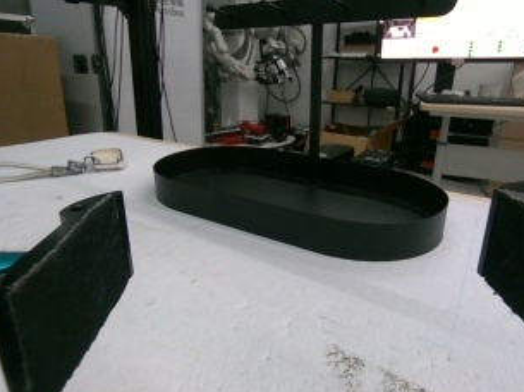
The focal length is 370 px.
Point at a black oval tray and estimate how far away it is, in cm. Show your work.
Position in the image: (365, 212)
Opposite edges: (154, 177), (443, 225)
Size in the image = sqrt((443 - 154)^2 + (225 - 177)^2) = 293 px
True size ≈ 25.6 cm
Distance from the camera = focal length * true size / size in the image = 370 * 25.6 / 293 = 32.3 cm
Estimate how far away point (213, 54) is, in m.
2.922
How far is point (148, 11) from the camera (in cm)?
140.5
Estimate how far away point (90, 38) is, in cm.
209.8
